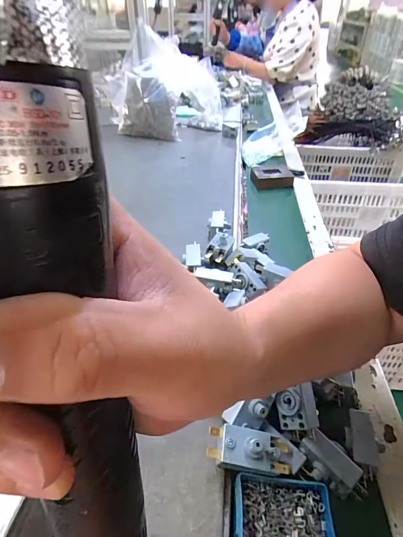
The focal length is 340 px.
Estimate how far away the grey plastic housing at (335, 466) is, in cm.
27.7
